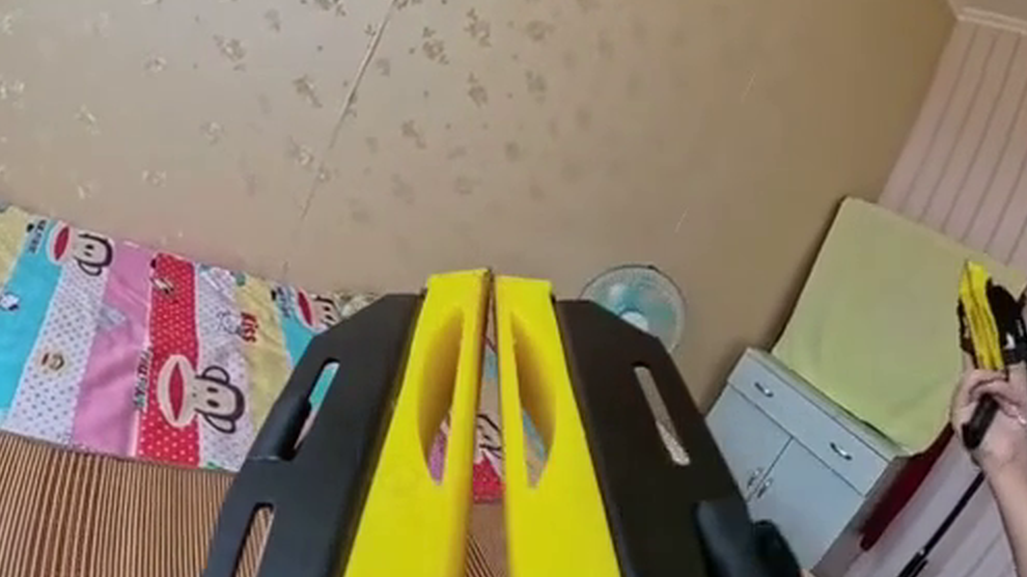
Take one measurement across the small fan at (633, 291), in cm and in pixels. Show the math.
Physical size ≈ 35.8 cm
Edge pixels: (603, 273), (683, 322)
Size in the image = √((683 − 603)² + (322 − 273)²) = 94 px
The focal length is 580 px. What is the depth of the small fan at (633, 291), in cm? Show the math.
Distance from the camera = focal length × physical size / size in the image = 580 × 35.8 / 94 = 220.9 cm
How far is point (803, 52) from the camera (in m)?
2.459
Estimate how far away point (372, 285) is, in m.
1.986
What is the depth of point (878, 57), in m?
2.705
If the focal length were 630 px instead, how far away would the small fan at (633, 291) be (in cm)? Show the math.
Distance from the camera = focal length × physical size / size in the image = 630 × 35.8 / 94 = 239.9 cm
